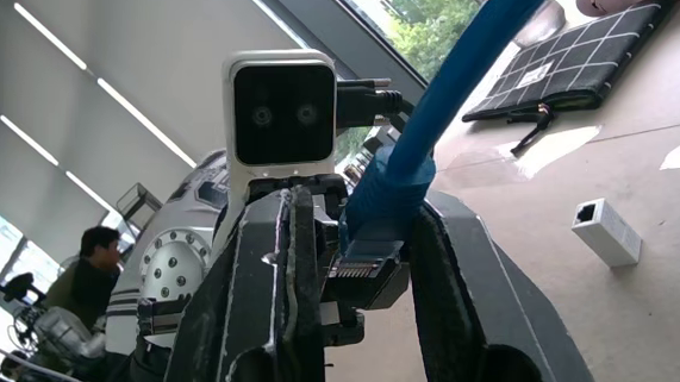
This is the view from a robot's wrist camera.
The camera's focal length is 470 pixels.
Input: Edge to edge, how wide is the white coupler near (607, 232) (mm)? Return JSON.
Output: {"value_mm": 24}
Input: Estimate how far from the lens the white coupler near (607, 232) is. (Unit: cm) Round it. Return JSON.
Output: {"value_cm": 26}
